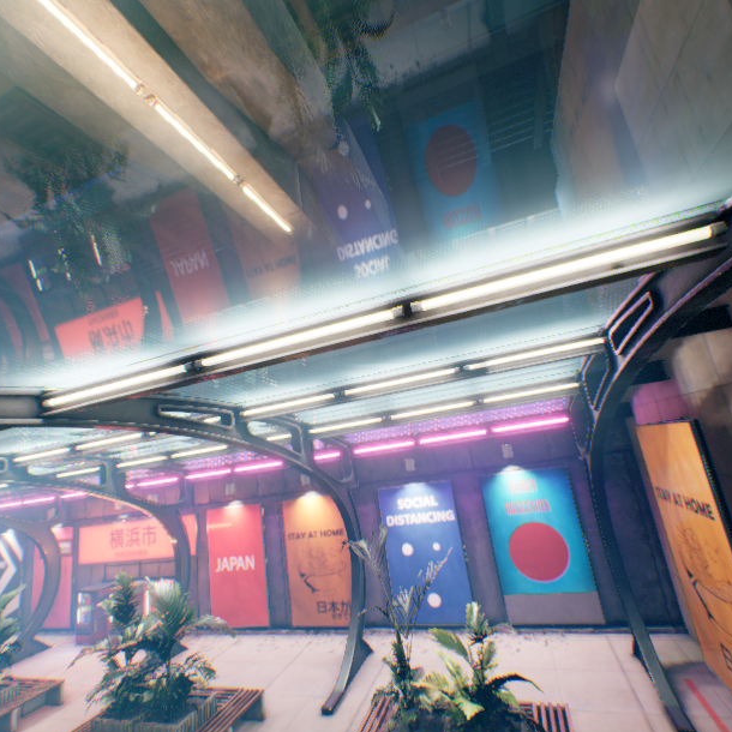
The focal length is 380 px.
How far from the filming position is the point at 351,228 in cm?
1303

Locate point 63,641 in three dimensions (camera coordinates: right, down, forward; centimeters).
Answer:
(-1287, 1170, 1651)

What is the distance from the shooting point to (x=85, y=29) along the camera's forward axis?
18.8 feet

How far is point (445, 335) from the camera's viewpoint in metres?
35.0

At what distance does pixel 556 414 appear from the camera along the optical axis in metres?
11.3

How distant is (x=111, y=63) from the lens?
6123mm

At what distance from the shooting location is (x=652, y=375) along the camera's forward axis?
8134mm

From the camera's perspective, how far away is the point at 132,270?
17.7m

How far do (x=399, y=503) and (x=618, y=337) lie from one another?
9539mm

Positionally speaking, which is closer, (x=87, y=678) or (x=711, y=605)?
(x=711, y=605)

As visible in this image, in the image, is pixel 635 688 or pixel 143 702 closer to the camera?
pixel 635 688

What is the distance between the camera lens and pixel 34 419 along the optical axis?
4619 mm

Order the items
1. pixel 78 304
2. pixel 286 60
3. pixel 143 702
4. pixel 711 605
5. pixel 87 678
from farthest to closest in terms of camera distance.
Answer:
pixel 78 304, pixel 87 678, pixel 143 702, pixel 286 60, pixel 711 605

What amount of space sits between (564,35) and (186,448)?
15654 millimetres

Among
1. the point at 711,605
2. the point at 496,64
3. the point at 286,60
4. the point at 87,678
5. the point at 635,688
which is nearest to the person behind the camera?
the point at 711,605

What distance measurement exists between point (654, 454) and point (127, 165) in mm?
19330

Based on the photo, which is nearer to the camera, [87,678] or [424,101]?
[424,101]

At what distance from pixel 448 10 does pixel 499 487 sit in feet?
92.5

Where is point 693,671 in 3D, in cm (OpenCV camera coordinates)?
(738, 689, 859)

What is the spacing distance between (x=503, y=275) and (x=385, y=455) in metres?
11.5

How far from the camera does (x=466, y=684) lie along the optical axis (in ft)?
23.4

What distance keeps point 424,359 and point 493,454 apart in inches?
455

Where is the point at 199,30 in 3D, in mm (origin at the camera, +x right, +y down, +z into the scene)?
(-2801, -5657, 6495)
